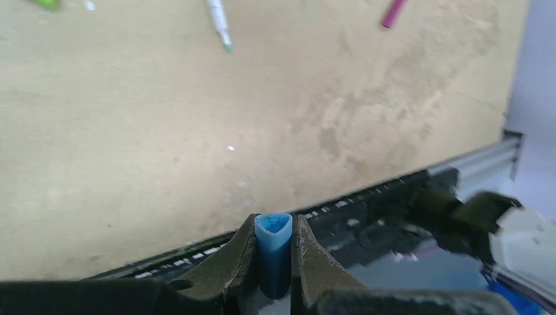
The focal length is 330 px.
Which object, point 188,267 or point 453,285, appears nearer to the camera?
point 188,267

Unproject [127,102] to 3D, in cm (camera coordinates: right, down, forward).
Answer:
(-12.7, -4.6, 28.6)

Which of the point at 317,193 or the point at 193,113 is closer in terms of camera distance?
the point at 193,113

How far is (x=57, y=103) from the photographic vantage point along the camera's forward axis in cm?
26.4

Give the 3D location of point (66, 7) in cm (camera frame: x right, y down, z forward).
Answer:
(-15.4, -10.9, 24.9)

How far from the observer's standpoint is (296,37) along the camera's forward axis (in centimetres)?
34.1

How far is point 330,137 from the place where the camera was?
15.81 inches

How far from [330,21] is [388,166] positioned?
0.222 m

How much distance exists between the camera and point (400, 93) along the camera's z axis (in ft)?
1.425

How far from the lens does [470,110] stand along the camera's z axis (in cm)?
52.2

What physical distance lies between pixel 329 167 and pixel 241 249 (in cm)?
32.6

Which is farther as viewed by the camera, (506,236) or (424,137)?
(424,137)

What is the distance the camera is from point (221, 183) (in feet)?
1.148

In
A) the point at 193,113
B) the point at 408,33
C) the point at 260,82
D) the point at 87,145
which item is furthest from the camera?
the point at 408,33

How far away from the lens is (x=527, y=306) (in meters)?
0.686

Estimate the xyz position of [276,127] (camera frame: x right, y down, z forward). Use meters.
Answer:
(-0.001, -0.032, 0.362)

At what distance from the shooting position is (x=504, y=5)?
0.484 m

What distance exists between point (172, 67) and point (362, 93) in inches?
8.86

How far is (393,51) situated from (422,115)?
11.6 centimetres

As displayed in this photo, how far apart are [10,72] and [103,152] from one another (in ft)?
0.273

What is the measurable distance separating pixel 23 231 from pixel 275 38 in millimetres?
279

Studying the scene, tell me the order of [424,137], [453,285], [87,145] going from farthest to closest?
[453,285] > [424,137] > [87,145]

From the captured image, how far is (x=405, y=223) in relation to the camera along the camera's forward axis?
0.498 meters
